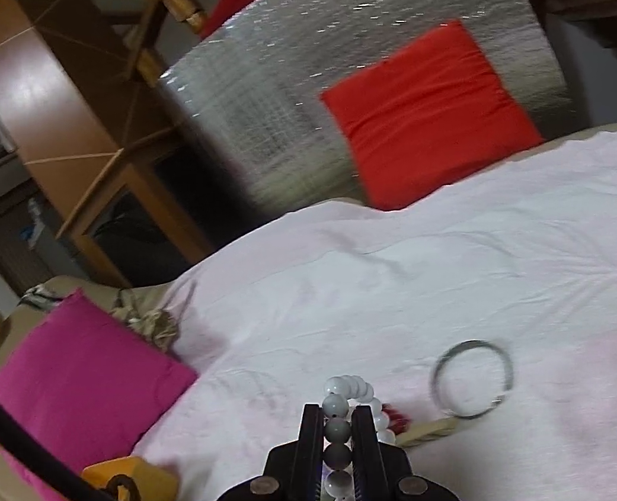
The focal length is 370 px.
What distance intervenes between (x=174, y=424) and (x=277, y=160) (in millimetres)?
776

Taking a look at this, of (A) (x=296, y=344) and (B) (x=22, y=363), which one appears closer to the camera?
(A) (x=296, y=344)

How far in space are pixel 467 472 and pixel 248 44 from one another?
1.003 m

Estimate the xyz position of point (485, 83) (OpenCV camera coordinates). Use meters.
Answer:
(0.368, -0.381, 0.668)

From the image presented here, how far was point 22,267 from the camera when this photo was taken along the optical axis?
11.746 ft

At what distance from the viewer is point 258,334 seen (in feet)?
1.888

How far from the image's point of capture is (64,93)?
800 mm

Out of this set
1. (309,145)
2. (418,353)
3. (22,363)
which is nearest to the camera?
(418,353)

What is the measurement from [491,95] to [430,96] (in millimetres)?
134

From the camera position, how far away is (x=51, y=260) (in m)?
3.787

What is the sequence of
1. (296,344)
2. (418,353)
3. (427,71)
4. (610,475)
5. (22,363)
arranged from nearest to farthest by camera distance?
(610,475) < (418,353) < (296,344) < (22,363) < (427,71)

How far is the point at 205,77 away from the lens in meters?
0.922

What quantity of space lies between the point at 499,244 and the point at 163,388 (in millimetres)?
543

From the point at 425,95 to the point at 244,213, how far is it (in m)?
0.665

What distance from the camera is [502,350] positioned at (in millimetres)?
242

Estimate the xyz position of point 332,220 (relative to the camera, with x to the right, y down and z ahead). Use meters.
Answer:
(0.041, -0.053, 0.636)

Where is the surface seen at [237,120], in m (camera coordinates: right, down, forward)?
(-0.202, -0.378, 0.989)

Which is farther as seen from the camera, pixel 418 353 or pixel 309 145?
pixel 309 145

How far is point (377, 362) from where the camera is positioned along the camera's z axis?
1.070ft

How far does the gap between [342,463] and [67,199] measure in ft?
3.883

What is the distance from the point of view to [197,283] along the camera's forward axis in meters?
0.725

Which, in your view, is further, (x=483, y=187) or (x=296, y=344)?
(x=483, y=187)

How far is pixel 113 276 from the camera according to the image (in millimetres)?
1081
